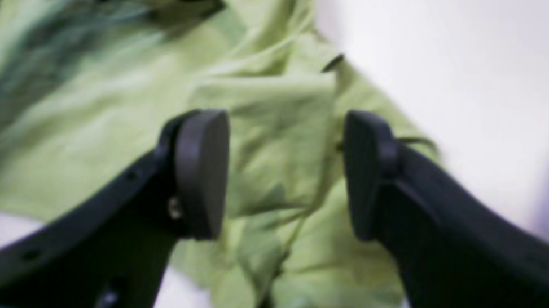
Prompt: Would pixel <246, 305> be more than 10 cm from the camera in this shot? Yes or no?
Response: yes

